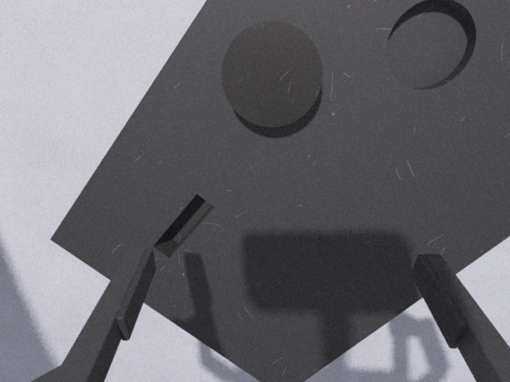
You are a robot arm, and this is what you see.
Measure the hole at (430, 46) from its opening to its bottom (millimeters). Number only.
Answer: 7
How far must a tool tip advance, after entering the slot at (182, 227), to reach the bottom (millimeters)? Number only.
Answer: 15
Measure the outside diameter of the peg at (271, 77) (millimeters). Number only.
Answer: 38
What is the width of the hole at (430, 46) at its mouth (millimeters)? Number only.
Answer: 32
